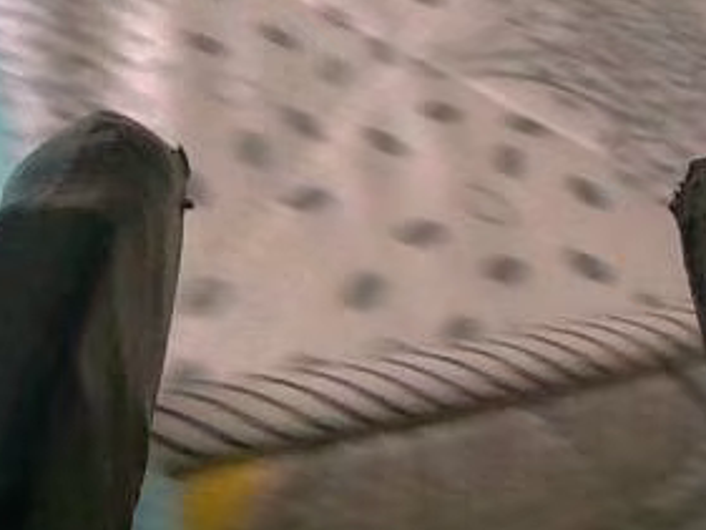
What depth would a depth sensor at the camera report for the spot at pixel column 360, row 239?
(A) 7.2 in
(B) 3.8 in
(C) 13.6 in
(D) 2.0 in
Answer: (A)
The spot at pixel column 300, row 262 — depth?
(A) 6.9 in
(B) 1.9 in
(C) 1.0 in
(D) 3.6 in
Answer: (A)
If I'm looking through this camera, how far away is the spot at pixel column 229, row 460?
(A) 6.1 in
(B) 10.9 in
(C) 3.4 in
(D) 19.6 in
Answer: (A)
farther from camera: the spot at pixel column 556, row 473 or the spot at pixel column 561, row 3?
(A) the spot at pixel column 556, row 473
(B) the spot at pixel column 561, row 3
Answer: (B)
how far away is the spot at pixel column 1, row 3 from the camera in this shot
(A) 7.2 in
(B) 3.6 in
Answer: (A)
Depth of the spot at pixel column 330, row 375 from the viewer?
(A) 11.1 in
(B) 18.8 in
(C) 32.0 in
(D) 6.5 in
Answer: (D)
